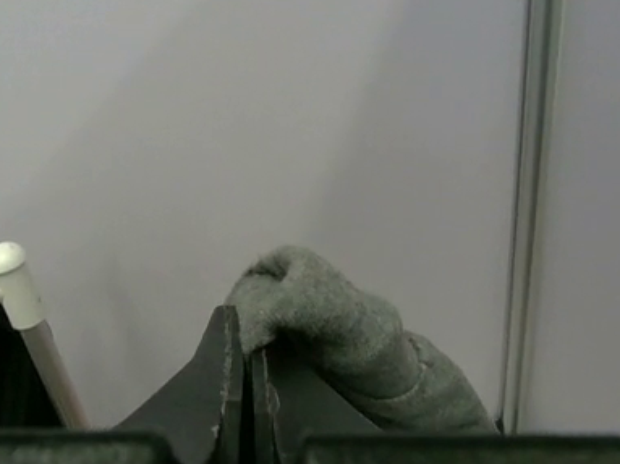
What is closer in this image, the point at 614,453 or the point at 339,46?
the point at 614,453

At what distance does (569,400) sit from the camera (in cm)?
79.9

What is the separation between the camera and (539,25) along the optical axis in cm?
71.1

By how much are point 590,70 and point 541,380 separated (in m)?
0.42

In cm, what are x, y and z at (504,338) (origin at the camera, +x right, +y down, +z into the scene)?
(27.9, 15.5, 94.1)

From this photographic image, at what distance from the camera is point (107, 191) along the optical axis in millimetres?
747

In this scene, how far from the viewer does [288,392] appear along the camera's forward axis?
9.3 cm

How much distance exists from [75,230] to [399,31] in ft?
1.47

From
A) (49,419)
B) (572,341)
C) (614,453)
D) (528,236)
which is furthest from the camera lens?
(528,236)

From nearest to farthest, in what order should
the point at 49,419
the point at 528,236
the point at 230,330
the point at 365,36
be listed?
the point at 230,330 → the point at 49,419 → the point at 365,36 → the point at 528,236

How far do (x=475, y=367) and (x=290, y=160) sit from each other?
0.44 m

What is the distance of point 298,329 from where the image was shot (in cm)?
12.1

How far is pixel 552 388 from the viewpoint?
2.765 ft

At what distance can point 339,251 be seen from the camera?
83.3 centimetres

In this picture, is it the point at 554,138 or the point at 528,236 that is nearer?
the point at 554,138

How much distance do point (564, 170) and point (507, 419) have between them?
1.436 ft

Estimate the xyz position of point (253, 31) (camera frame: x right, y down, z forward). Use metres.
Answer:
(-0.063, -0.219, 0.691)

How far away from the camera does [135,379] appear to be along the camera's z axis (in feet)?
2.89

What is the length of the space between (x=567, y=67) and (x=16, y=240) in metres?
0.67

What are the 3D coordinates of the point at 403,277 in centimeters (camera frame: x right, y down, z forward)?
(12.4, 6.1, 86.7)

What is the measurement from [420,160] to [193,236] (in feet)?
0.97

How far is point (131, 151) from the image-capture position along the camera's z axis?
0.73 m

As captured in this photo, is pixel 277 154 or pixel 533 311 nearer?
pixel 277 154
